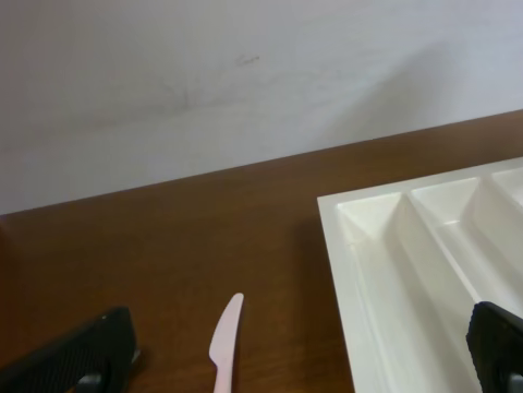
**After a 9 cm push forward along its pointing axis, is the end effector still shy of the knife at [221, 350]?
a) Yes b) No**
a)

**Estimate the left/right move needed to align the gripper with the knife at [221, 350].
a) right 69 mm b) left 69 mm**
b)

